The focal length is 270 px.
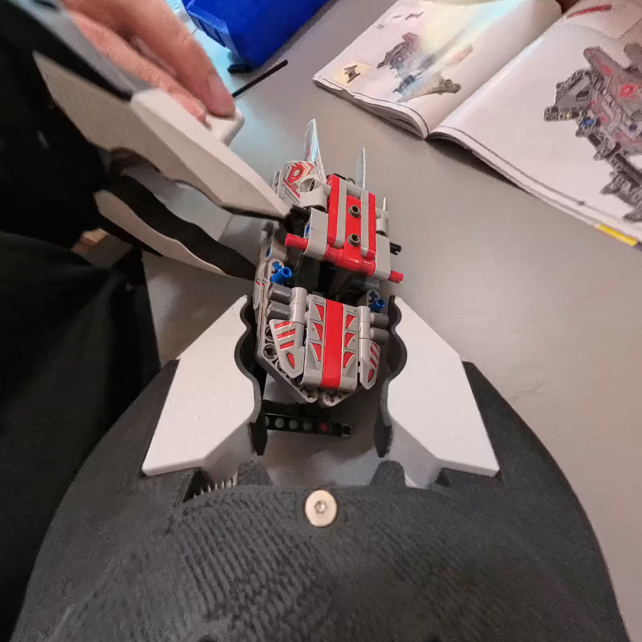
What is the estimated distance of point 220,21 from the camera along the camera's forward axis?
0.37 m

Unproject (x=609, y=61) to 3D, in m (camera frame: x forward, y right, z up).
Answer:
(0.167, 0.179, 0.161)

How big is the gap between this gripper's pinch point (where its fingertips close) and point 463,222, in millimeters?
112

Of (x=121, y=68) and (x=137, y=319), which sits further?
(x=137, y=319)

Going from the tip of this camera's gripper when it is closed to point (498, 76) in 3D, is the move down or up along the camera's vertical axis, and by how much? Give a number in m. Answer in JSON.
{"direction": "up", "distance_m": 0.162}

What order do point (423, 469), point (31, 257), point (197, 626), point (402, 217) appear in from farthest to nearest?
point (31, 257) → point (402, 217) → point (423, 469) → point (197, 626)

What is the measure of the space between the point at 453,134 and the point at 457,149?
0.051 feet

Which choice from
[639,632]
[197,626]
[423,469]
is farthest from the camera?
[639,632]

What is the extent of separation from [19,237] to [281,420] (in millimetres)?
306

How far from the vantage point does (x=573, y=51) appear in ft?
0.57

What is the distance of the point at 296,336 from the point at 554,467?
8.3 cm

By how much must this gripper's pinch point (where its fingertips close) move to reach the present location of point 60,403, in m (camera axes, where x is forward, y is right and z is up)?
(0.056, -0.202, -0.078)

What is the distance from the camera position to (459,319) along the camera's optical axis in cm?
16.0

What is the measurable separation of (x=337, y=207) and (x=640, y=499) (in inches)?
6.79

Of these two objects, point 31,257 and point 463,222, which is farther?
point 31,257

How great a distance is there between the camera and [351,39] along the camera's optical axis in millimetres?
320

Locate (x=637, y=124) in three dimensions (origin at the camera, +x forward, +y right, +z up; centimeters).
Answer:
(15.6, 18.3, 11.3)

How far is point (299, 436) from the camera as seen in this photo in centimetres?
17.5

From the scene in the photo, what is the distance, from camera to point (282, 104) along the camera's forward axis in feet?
1.09

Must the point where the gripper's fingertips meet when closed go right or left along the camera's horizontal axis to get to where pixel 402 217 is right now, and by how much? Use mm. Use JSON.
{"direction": "right", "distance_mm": 61}

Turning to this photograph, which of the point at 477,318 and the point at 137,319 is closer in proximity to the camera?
the point at 477,318

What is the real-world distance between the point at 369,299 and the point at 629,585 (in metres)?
0.15

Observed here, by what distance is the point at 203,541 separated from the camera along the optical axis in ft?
0.15

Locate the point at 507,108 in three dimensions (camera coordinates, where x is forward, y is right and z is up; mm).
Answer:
(184, 127, 145)

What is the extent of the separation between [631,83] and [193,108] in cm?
25.1

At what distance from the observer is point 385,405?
74 millimetres

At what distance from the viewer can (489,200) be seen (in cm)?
17.9
